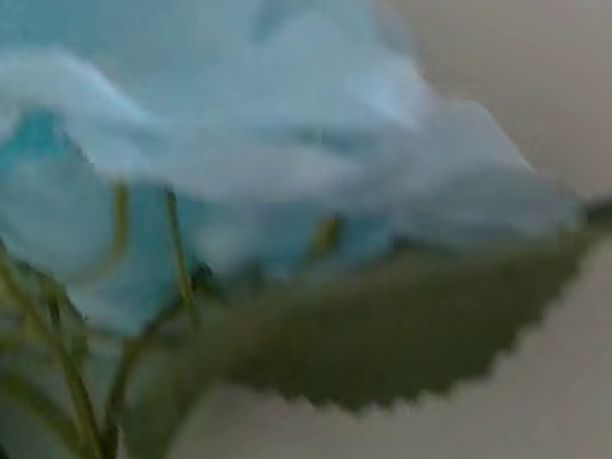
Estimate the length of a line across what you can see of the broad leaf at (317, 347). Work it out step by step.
Actual span: about 8.5 cm
Edge pixels: (142, 390), (561, 289)
Span in pixels = sqrt((561 - 142)^2 + (390 - 289)^2) = 431 px
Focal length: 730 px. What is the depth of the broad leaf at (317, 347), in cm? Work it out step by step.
Distance = focal length * actual span / span in pixels = 730 * 8.5 / 431 = 14.4 cm
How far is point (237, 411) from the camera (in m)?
0.144
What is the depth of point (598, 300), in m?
0.137
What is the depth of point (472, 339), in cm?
13.9
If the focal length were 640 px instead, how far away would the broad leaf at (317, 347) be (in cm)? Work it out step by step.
Distance = focal length * actual span / span in pixels = 640 * 8.5 / 431 = 12.6 cm
